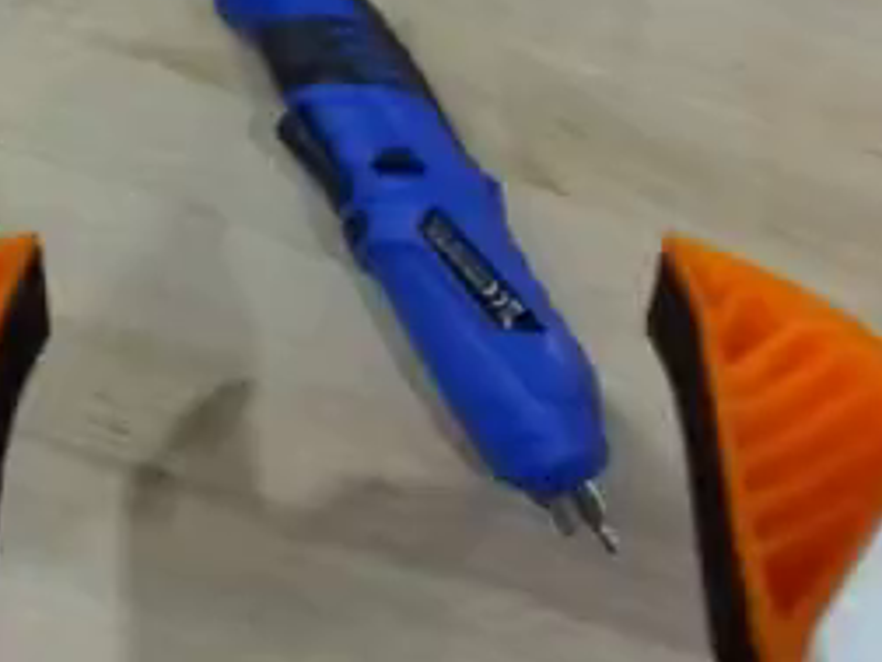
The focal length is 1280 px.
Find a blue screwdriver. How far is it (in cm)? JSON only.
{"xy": [425, 246], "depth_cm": 38.2}
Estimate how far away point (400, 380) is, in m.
0.436
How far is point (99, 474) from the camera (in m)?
0.421
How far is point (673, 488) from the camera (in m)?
0.434
